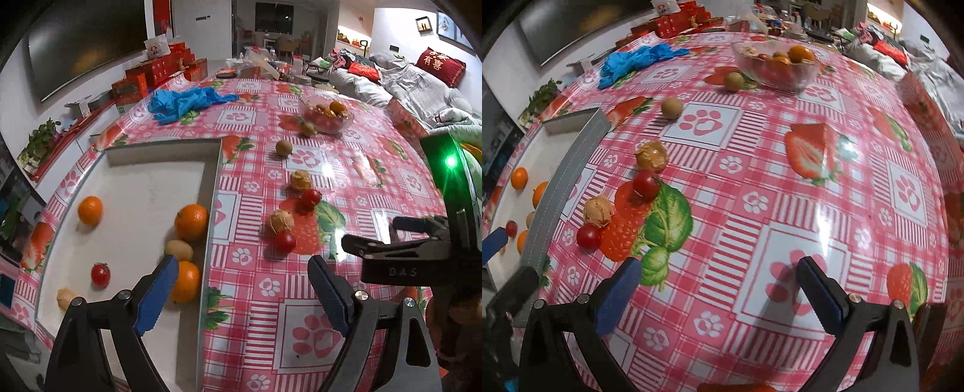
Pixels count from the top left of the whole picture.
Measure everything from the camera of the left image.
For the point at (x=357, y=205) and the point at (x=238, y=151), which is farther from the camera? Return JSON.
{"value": "point at (x=238, y=151)"}

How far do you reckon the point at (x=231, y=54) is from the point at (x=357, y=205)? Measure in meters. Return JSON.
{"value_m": 4.618}

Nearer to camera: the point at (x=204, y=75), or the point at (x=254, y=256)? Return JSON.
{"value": "point at (x=254, y=256)"}

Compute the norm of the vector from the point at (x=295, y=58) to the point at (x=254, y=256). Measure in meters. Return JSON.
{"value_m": 0.976}

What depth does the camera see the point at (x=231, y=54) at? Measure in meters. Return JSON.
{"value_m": 3.218}

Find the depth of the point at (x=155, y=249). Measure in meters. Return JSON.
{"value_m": 0.178}

